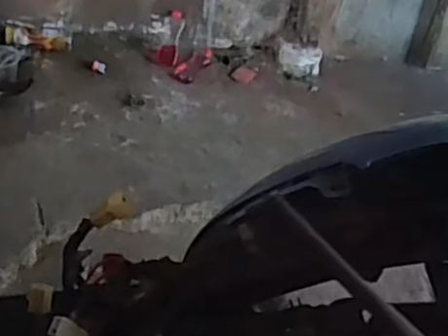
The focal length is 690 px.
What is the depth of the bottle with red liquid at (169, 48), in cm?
166.6
